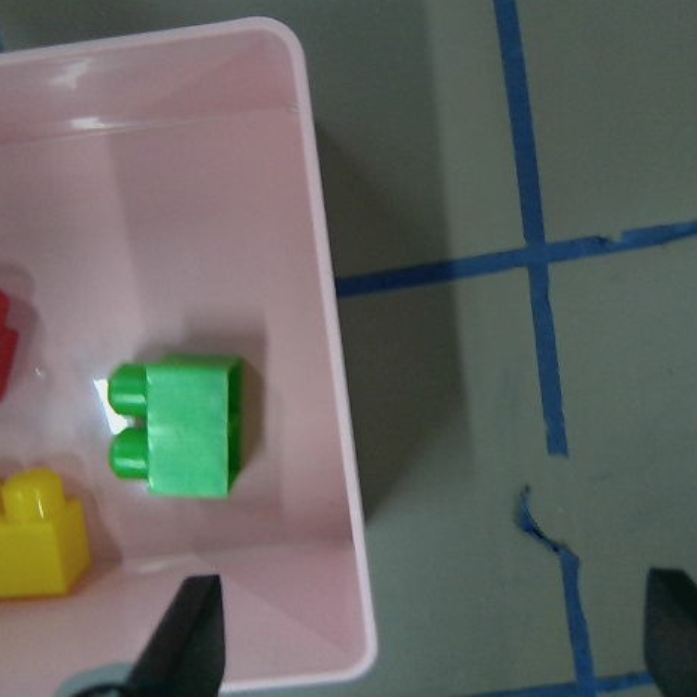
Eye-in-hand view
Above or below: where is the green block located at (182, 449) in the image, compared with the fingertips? The green block located at (182, 449) appears above the fingertips in the image.
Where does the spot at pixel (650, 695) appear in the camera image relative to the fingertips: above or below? In the camera image, the spot at pixel (650, 695) is below the fingertips.
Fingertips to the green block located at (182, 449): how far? About 0.19 m straight-line.
